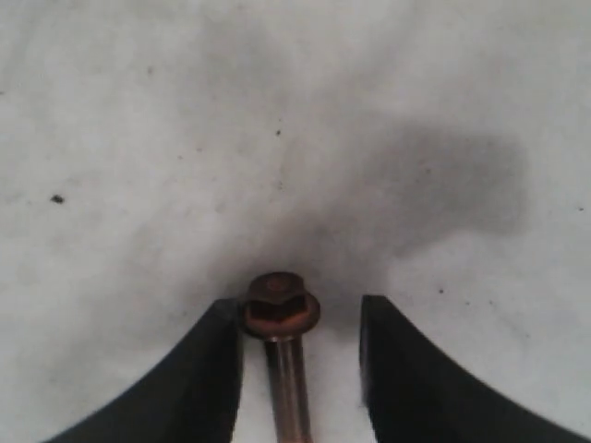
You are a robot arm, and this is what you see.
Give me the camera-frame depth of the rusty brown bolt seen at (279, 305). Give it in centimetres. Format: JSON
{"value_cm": 11.0}
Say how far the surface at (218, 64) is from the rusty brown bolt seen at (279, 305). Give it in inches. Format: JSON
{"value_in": 2.3}
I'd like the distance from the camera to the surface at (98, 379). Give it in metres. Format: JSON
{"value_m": 0.122}
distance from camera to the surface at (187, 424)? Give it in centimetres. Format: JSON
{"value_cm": 6.6}
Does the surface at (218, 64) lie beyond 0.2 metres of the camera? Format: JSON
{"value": false}
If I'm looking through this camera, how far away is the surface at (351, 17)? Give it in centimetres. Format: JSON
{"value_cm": 10.9}
